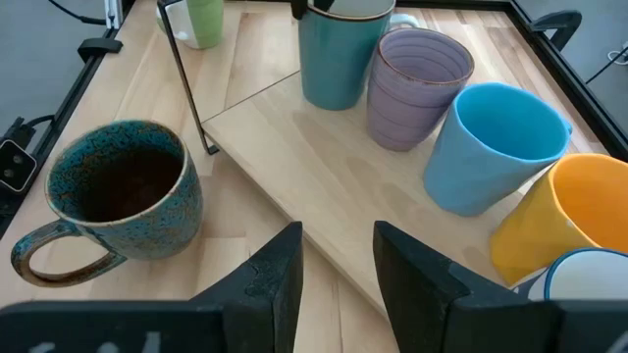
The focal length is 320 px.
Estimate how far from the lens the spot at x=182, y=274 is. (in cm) 30.0 cm
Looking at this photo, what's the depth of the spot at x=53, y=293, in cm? 28.3 cm
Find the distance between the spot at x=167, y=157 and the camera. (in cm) 28.2 cm
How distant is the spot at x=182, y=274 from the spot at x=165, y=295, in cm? 2.3 cm
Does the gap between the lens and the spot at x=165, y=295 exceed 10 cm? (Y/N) Y
